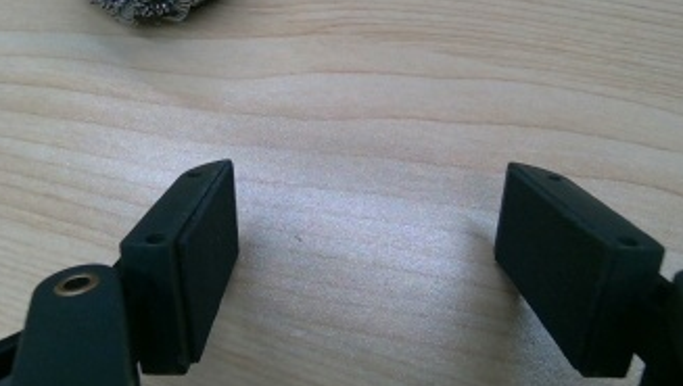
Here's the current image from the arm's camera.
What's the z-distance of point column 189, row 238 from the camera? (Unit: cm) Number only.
6.7
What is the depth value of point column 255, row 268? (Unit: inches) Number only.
4.2
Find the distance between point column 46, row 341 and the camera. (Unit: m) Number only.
0.052
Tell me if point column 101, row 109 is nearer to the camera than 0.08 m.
No
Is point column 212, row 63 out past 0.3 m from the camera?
No
